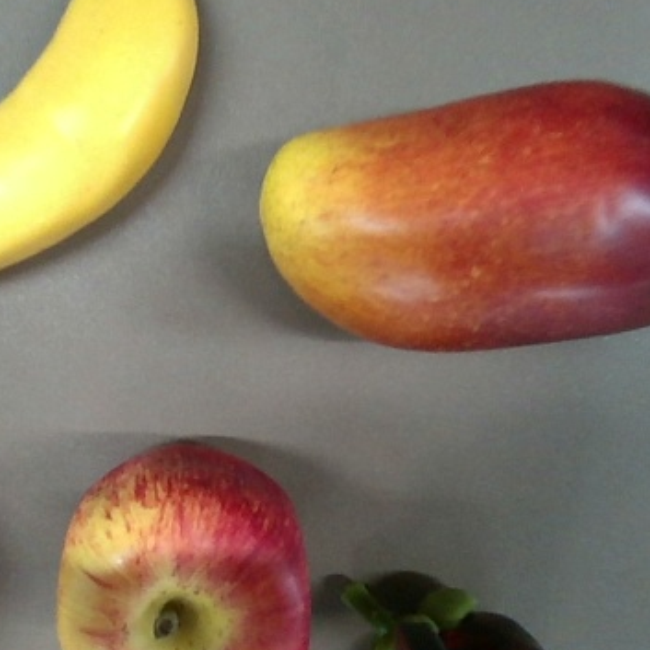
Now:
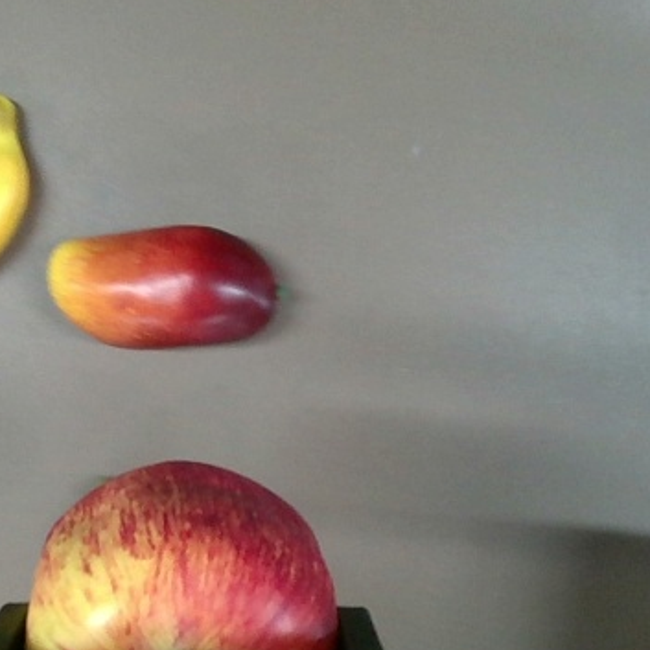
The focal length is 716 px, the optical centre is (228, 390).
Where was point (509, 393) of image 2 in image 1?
out of view
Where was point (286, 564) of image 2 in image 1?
moved
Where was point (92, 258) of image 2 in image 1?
[375, 163]
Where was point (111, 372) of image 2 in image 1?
[358, 392]
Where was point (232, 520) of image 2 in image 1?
moved
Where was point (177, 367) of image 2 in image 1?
[484, 374]
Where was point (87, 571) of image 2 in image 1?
moved
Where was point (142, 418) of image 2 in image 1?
[417, 473]
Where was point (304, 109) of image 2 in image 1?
out of view
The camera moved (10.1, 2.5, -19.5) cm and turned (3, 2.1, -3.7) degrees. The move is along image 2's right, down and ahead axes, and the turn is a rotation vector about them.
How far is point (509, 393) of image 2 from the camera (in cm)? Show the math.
Same point in image 1: out of view, so can't triangulate
Depth by eye: about 41.9 cm
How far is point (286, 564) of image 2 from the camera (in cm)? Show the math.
Same point in image 1: it moved, so can't triangulate
Depth by eye: about 14.4 cm
